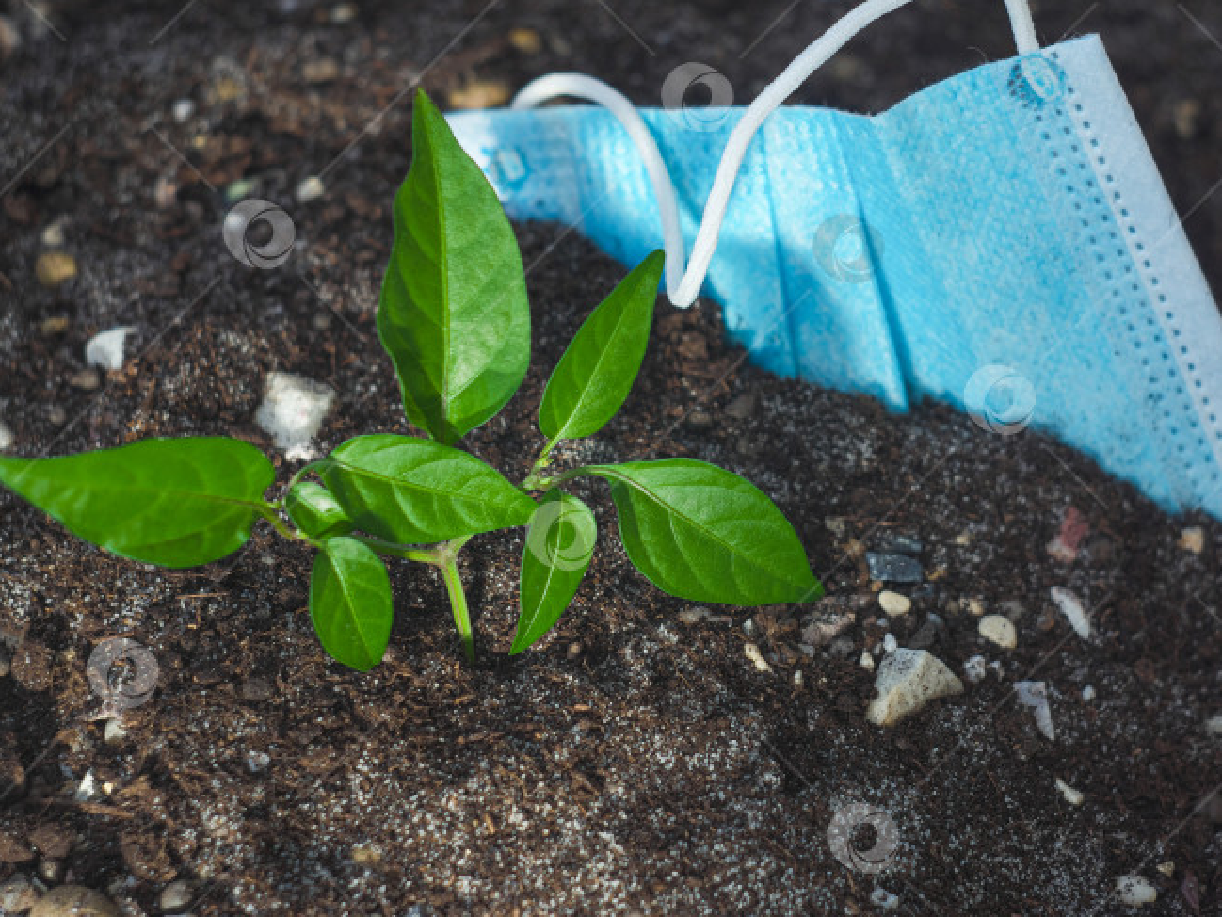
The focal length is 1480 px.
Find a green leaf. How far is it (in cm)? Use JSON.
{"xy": [452, 290], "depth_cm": 21.4}
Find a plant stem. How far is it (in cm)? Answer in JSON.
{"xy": [460, 607], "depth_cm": 22.1}
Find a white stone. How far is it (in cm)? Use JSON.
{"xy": [910, 686], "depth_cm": 23.1}
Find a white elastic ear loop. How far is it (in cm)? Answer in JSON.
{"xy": [763, 108], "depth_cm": 23.6}
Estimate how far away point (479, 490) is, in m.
0.200
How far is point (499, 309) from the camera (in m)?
0.217
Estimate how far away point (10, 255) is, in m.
0.281
